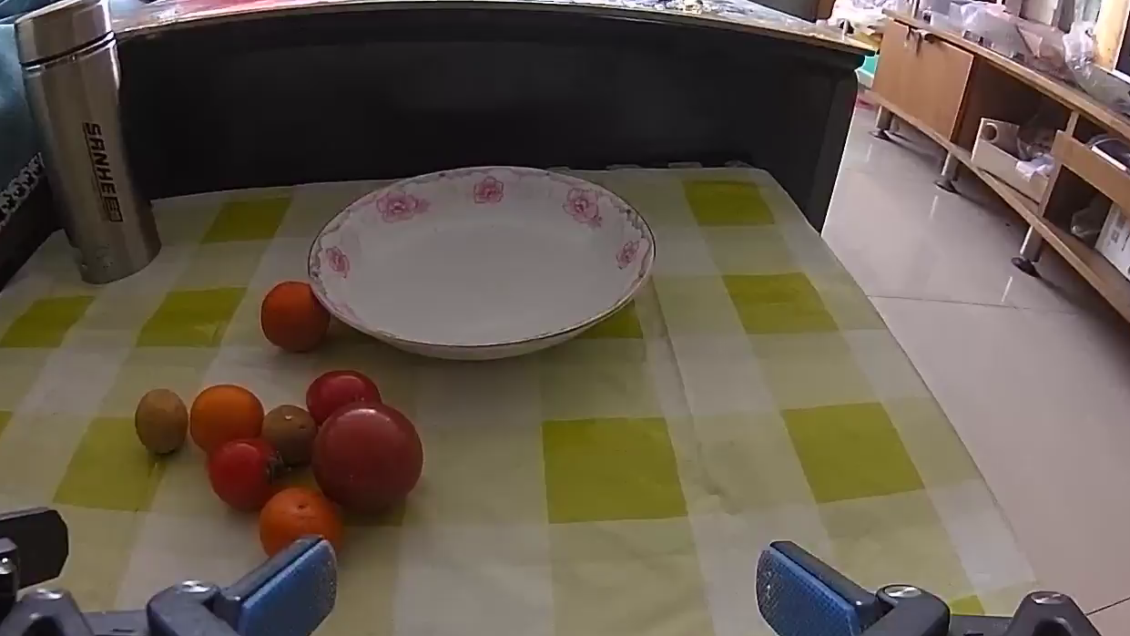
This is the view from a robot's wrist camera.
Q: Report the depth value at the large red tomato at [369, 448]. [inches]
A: 9.7
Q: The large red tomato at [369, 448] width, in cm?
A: 4.3
